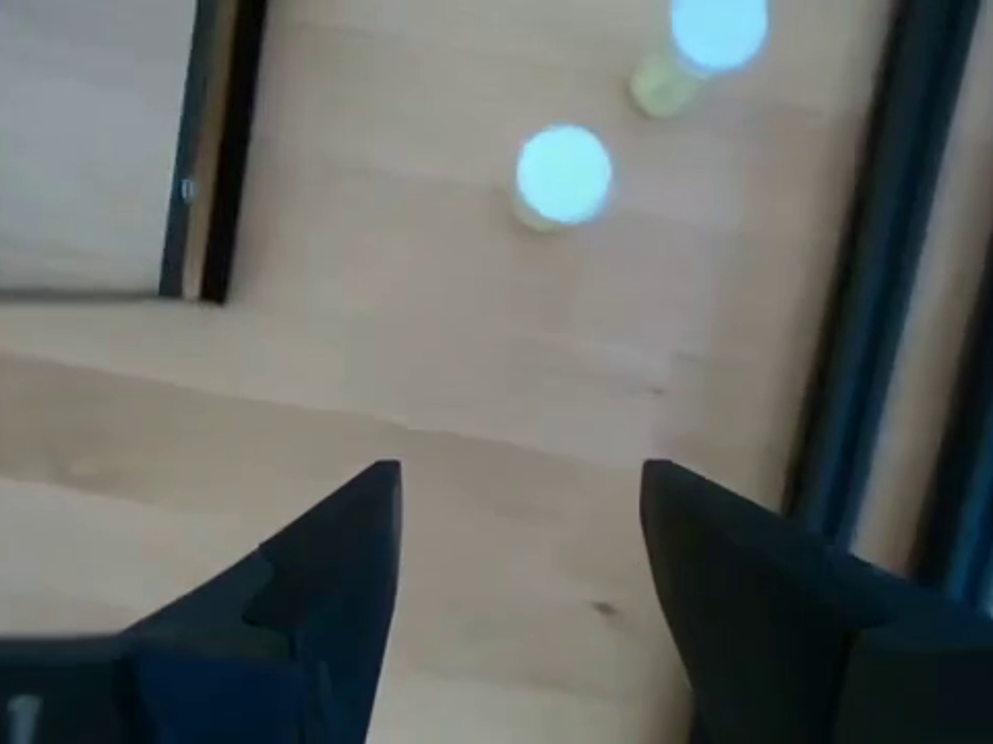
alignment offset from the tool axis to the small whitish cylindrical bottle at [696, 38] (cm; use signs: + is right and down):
(+5.1, -7.5)
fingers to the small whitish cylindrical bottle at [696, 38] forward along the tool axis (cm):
10.7
